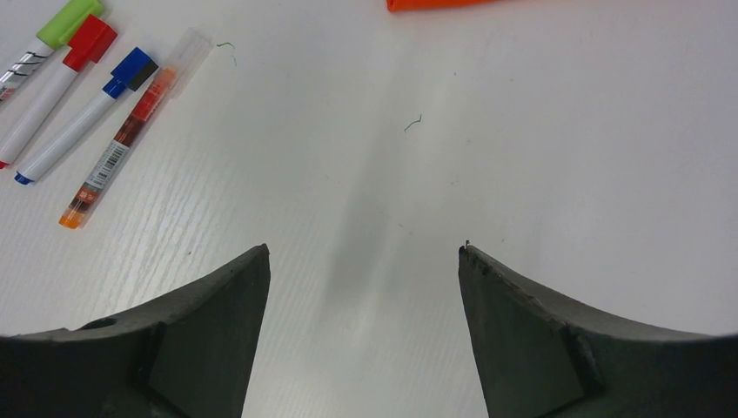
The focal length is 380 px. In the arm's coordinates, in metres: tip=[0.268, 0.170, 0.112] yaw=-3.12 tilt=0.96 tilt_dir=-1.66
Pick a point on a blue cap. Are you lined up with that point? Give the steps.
Blue cap: pixel (135, 68)
Spot straight below the gripper: (339, 245)
Gap right in the picture ≈ -0.124 m
Gap up in the picture ≈ 0.107 m
Picture right, in the arm's axes = (cos(yaw), sin(yaw)) = (cos(-3.12), sin(-3.12)) = (-1.000, -0.022)
Picture up, in the arm's axes = (-sin(yaw), cos(yaw)) = (0.022, -1.000)
Move = gap right · picture right + gap up · picture up = -0.124 · (-1.000, -0.022) + 0.107 · (0.022, -1.000) = (0.126, -0.104) m
Target = tip + move = (0.268, 0.170) + (0.126, -0.104) = (0.394, 0.066) m
Distance to move = √(0.126² + (-0.104)²) = 0.163 m
Lined up (within 0.02 m)? 0.163 ≥ 0.02, so no
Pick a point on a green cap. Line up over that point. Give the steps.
Green cap: pixel (70, 18)
Spot straight below the gripper: (339, 245)
Gap right in the picture ≈ -0.162 m
Gap up in the picture ≈ 0.135 m
Picture right, in the arm's axes = (cos(yaw), sin(yaw)) = (cos(-3.12), sin(-3.12)) = (-1.000, -0.022)
Picture up, in the arm's axes = (-sin(yaw), cos(yaw)) = (0.022, -1.000)
Move = gap right · picture right + gap up · picture up = -0.162 · (-1.000, -0.022) + 0.135 · (0.022, -1.000) = (0.165, -0.131) m
Target = tip + move = (0.268, 0.170) + (0.165, -0.131) = (0.433, 0.039) m
Distance to move = √(0.165² + (-0.131)²) = 0.211 m
Lined up already (within 0.02 m)? 0.211 ≥ 0.02, so no
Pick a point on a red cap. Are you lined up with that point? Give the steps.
Red cap: pixel (87, 42)
Spot straight below the gripper: (339, 245)
Gap right in the picture ≈ -0.151 m
Gap up in the picture ≈ 0.121 m
Picture right, in the arm's axes = (cos(yaw), sin(yaw)) = (cos(-3.12), sin(-3.12)) = (-1.000, -0.022)
Picture up, in the arm's axes = (-sin(yaw), cos(yaw)) = (0.022, -1.000)
Move = gap right · picture right + gap up · picture up = -0.151 · (-1.000, -0.022) + 0.121 · (0.022, -1.000) = (0.154, -0.118) m
Target = tip + move = (0.268, 0.170) + (0.154, -0.118) = (0.422, 0.052) m
Distance to move = √(0.154² + (-0.118)²) = 0.194 m
Lined up (within 0.02 m)? 0.194 ≥ 0.02, so no
